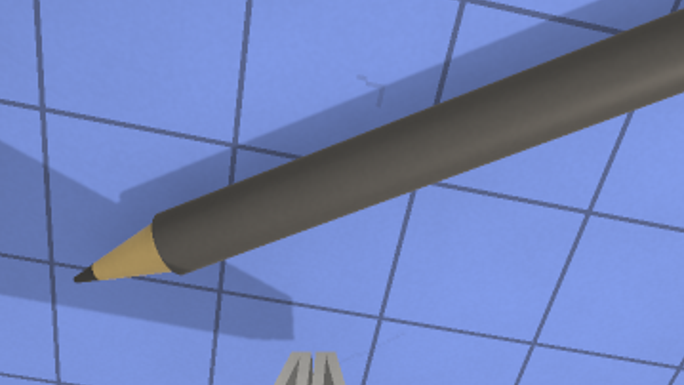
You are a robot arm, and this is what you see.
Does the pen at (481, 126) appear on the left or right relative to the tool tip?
right
